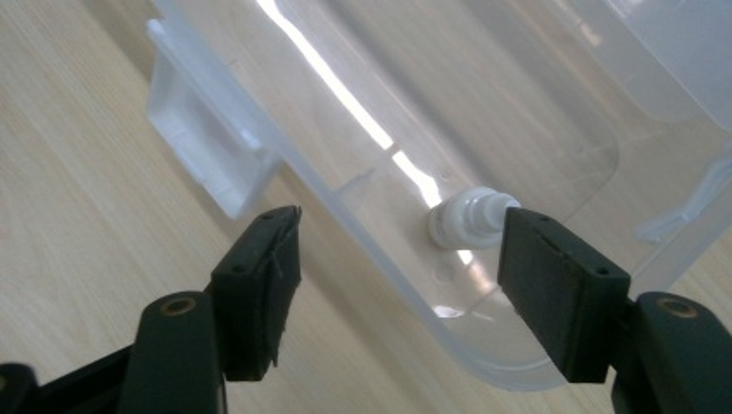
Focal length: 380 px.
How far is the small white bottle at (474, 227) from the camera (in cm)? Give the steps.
Actual span: about 3.0 cm
Edges: (474, 188), (474, 249)
Span in pixels = 249 - 188 = 61 px
Distance from the camera = focal length * actual span / span in pixels = 380 * 3.0 / 61 = 18.7 cm
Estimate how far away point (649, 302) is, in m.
0.07
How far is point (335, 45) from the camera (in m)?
0.24
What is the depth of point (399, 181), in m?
0.23
